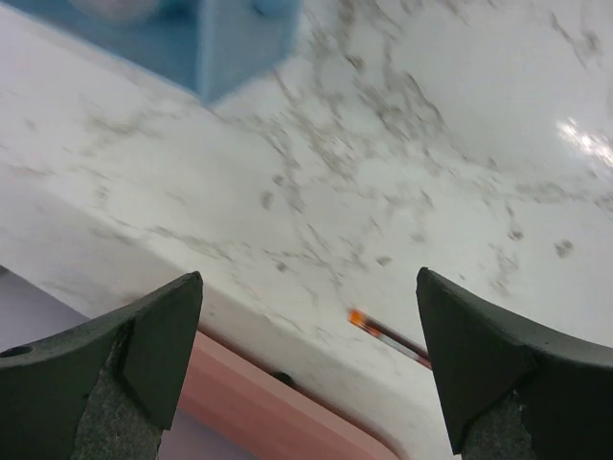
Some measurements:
<question>0.2 meters — is point [48, 323] closer than that to the camera? Reply YES or NO.</question>
<answer>NO.</answer>
<question>Estimate how far from the lens point [218, 74] is. I need it in metres. Just the number.</question>
<answer>0.153</answer>
<question>Verify: point [219, 285] has smaller depth from the camera than point [538, 320]. Reply YES or NO.</question>
<answer>NO.</answer>
<question>How far does the camera sit from point [397, 398], in metres? Just the number.</question>
<answer>0.342</answer>
